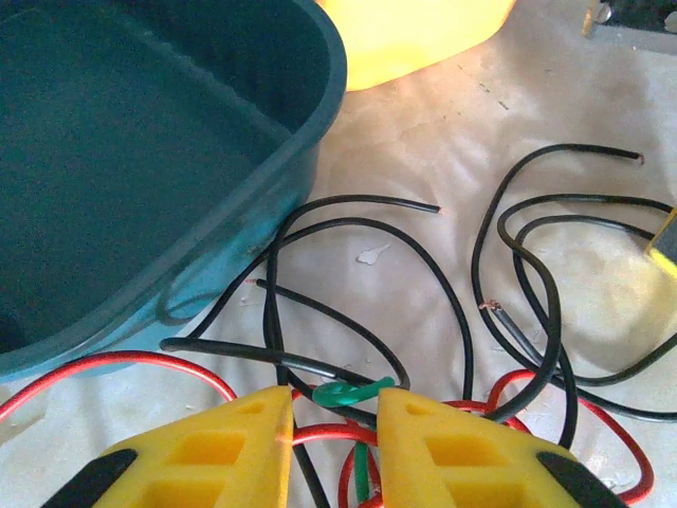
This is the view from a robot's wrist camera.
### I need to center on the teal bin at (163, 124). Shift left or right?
left

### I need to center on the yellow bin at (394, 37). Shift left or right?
right

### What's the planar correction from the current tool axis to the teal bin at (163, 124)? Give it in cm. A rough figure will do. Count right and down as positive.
(-8, -4)

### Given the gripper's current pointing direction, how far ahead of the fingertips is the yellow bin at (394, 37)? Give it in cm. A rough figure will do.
14

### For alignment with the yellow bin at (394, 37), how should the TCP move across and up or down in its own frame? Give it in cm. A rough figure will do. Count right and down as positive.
(3, -8)

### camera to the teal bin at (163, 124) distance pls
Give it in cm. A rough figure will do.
20

